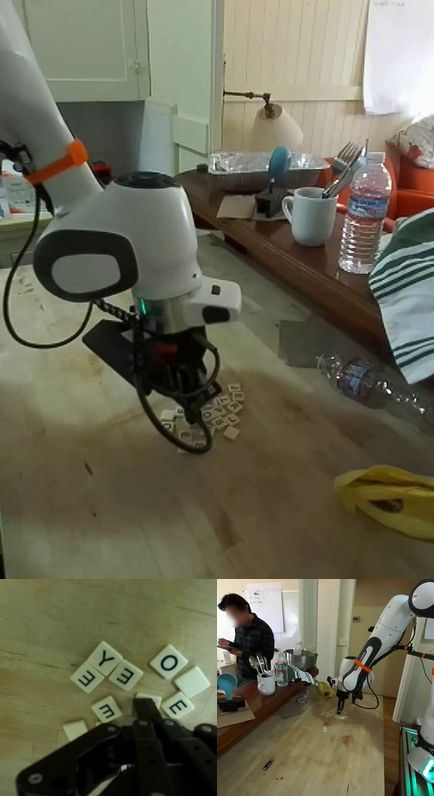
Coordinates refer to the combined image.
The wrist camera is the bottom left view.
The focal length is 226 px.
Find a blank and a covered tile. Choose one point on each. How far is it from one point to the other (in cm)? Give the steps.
Blank: pixel (192, 682), depth ≈ 16.2 cm
Covered tile: pixel (155, 697), depth ≈ 17.1 cm
Gap across the image ≈ 2.7 cm
Depth gap = 17.1 - 16.2 = 0.9 cm
Distance = sqrt(gap across the image^2 + depth gap^2) = sqrt(2.7^2 + 0.9^2) = 2.8 cm
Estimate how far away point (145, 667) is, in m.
0.162
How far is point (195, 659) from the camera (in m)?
0.156
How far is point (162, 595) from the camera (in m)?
0.140
